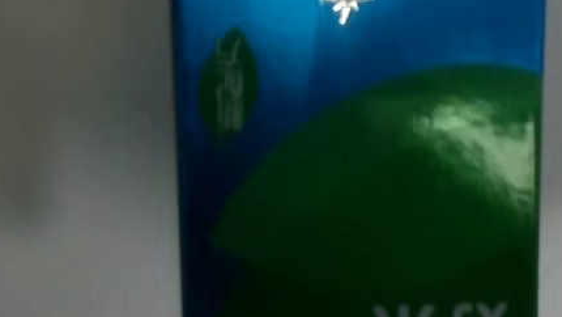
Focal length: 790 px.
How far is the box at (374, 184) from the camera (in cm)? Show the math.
True size ≈ 5.2 cm
Opposite edges: (179, 184), (539, 184)
Apparent size = 539 - 179 = 360 px
Depth = focal length * true size / apparent size = 790 * 5.2 / 360 = 11.4 cm
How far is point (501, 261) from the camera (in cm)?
11.7
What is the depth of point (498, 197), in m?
0.116
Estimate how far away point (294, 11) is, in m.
0.110
